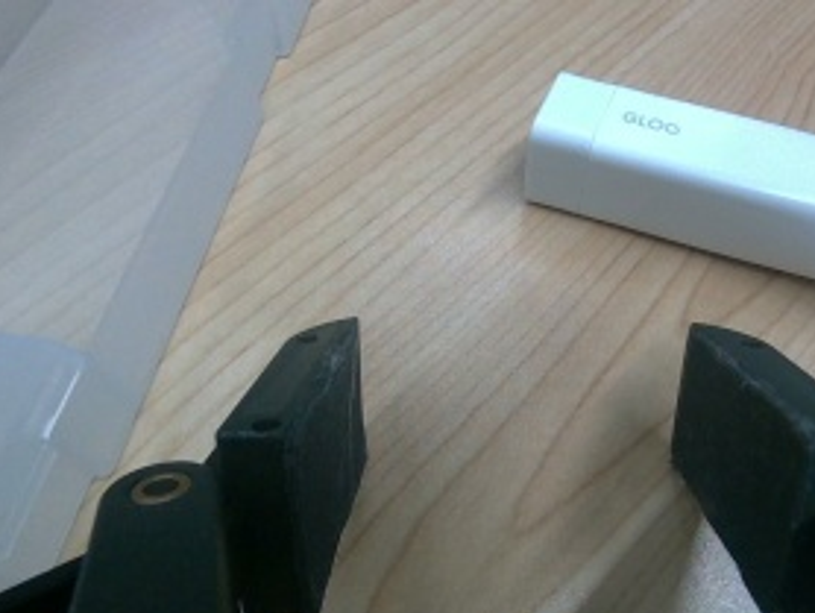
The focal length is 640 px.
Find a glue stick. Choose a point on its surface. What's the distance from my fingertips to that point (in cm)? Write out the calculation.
Where the fingertips would meet: pixel (517, 394), depth ≈ 11.4 cm
Glue stick: pixel (795, 197), depth ≈ 11.1 cm
Forward = object depth - fingertip depth = 11.1 - 11.4 = -0.3 cm
Right of the fingertips ≈ 4.8 cm
Down from the fingertips ≈ -3.4 cm
Total distance = √(forward² + right² + down²) = √((-0.3)² + 4.8² + (-3.4)²) = 5.9 cm
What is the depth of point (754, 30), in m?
0.16
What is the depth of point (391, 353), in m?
0.12
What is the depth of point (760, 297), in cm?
12.3
